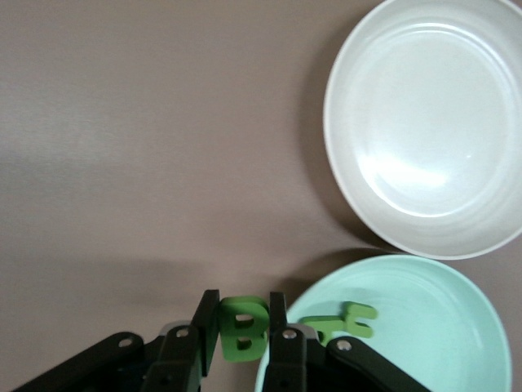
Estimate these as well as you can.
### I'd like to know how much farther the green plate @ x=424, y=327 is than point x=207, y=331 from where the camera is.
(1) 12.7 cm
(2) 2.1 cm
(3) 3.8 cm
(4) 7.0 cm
(1)

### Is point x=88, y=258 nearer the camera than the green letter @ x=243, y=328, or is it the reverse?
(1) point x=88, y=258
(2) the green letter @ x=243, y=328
(2)

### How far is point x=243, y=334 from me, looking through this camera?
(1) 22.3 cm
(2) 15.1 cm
(2)

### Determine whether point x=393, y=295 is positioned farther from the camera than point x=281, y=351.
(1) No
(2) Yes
(2)

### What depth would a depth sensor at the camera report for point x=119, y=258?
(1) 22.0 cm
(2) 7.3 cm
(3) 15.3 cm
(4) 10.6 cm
(1)

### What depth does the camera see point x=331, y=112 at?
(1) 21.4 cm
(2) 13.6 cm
(1)

